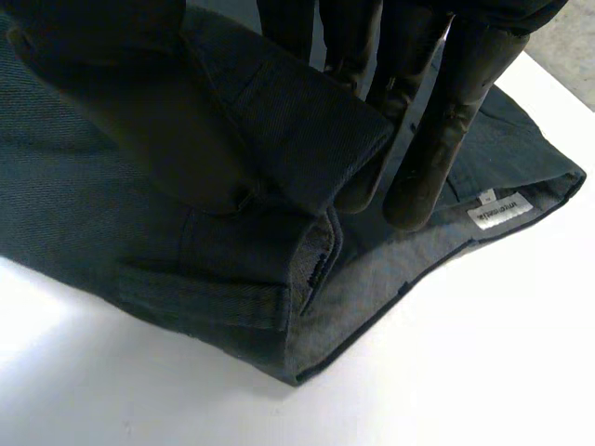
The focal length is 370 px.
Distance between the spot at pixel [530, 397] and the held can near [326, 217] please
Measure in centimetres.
Not in view
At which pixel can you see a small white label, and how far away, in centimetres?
[500, 213], 27.1 cm
